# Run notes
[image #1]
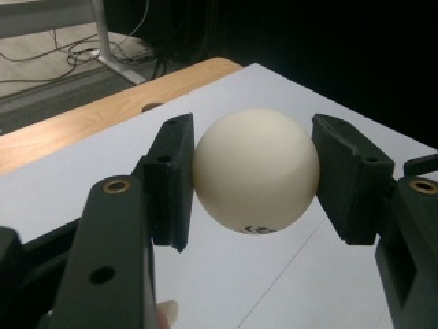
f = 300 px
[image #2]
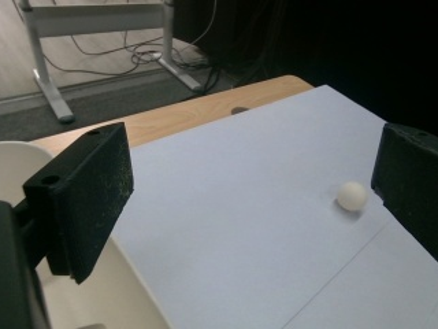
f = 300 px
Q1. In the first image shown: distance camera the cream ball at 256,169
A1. Depth: 9.4 centimetres.

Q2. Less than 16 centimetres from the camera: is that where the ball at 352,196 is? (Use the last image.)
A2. No.

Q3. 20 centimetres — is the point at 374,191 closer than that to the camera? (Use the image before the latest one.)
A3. Yes.

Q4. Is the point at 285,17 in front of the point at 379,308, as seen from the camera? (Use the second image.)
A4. No.

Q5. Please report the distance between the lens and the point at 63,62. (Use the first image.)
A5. Depth: 197.8 centimetres.

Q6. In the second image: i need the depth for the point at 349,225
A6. Somewhere near 38.5 centimetres.

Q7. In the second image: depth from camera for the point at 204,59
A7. 233.2 centimetres, roughly.

